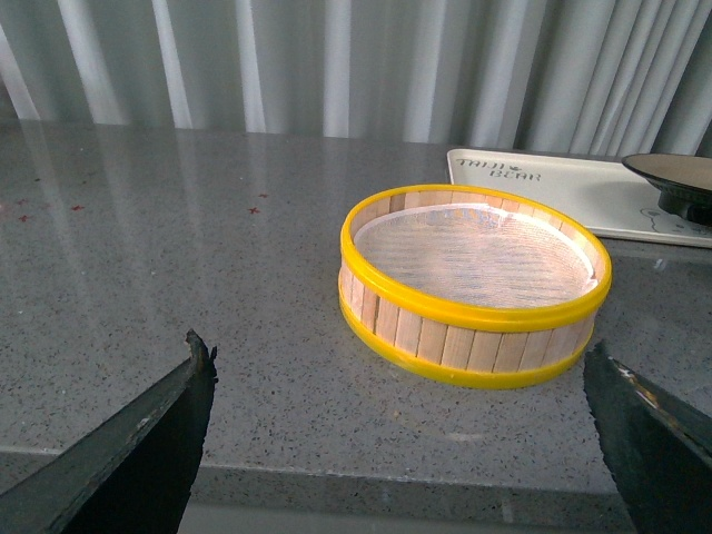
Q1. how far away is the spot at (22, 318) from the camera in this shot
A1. Roughly 35.1 centimeters from the viewpoint.

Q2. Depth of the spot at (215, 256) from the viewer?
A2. It's 44.4 centimeters away.

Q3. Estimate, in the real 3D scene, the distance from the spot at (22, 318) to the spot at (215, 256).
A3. It's about 16.5 centimeters.

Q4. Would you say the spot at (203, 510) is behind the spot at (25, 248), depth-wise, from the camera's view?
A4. no

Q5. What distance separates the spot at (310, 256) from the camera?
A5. About 45.3 centimeters.

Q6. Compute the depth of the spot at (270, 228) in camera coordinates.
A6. Maybe 49.9 centimeters.

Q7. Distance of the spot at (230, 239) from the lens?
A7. Estimated at 47.4 centimeters.

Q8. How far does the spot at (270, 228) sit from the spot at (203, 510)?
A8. Somewhere around 30.3 centimeters.

